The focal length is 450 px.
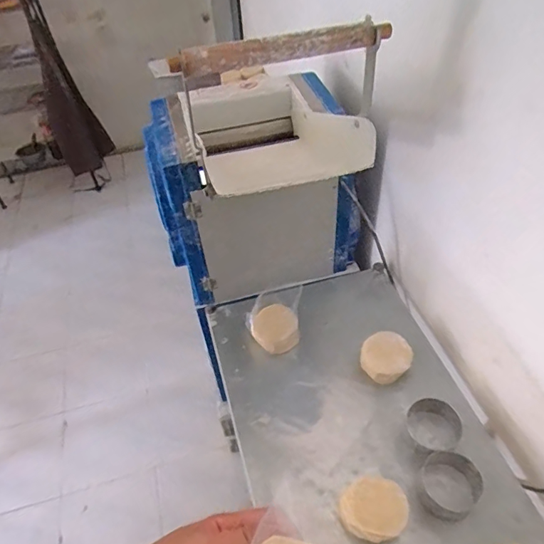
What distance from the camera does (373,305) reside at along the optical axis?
0.932 meters

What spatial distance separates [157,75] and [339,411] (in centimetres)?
153.0

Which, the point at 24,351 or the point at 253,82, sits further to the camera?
the point at 24,351

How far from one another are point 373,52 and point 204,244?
0.503 m

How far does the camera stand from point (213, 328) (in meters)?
0.892

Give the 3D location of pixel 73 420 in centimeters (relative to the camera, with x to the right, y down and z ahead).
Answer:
(-71.7, 53.7, 163.2)

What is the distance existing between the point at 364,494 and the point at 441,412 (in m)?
0.187

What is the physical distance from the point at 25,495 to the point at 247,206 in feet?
4.194

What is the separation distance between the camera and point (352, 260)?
1061 millimetres

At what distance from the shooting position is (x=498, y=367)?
2.274 feet

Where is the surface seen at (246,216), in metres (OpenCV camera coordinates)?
(-0.052, -0.111, 0.910)

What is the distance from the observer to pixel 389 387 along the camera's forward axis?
795 mm

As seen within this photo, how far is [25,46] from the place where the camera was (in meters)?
2.246

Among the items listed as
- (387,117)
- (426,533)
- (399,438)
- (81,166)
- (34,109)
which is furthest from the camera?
(81,166)

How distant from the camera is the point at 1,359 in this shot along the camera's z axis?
1845 mm

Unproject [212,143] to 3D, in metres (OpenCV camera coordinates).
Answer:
(-0.130, -0.282, 0.990)

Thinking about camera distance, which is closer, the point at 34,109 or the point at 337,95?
the point at 337,95

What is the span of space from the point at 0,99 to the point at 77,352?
144.6cm

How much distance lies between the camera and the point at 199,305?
105.2 cm

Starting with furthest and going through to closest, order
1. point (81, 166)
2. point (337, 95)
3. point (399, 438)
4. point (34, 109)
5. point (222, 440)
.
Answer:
1. point (81, 166)
2. point (34, 109)
3. point (222, 440)
4. point (337, 95)
5. point (399, 438)

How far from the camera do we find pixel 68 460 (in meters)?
1.533

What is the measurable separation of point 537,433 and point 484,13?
551 mm
